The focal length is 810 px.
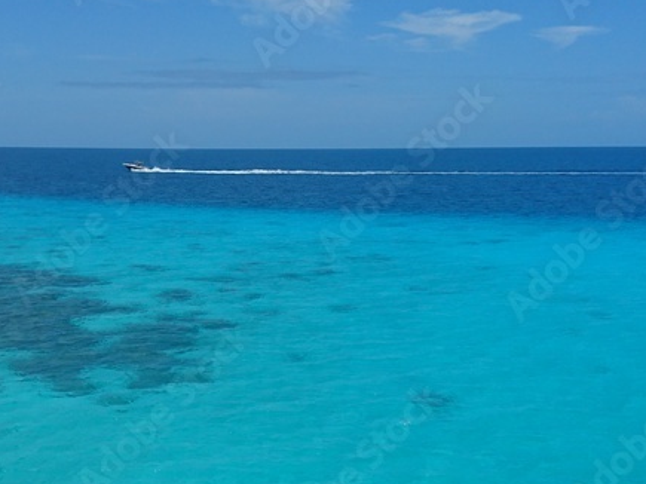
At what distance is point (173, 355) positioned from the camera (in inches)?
652

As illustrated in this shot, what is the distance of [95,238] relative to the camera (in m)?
35.9

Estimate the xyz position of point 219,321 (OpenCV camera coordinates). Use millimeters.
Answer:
(-2611, 1987, 19859)

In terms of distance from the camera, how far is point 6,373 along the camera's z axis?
1464 centimetres

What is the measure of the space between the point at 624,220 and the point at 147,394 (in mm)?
39231

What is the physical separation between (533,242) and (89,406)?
28004mm

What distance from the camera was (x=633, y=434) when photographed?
44.3 feet

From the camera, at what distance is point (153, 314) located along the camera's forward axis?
804 inches

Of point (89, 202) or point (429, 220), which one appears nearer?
point (429, 220)

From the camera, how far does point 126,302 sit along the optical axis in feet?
71.2

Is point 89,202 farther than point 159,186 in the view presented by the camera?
No

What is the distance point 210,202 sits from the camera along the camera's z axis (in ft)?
192

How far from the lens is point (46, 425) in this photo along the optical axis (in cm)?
1233

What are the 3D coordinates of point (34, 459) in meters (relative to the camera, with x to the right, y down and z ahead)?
(-4.11, 3.10, 11.07)

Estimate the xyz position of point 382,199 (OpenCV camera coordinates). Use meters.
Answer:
(4.37, -3.16, 63.83)

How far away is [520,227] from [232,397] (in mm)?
32282

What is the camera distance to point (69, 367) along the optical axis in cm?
1528

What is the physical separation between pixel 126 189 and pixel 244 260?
45366 mm

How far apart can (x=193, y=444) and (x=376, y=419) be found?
3157 millimetres

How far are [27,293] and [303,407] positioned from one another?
11.8 metres

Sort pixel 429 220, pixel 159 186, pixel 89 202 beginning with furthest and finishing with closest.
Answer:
1. pixel 159 186
2. pixel 89 202
3. pixel 429 220

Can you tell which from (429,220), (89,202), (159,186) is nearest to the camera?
(429,220)
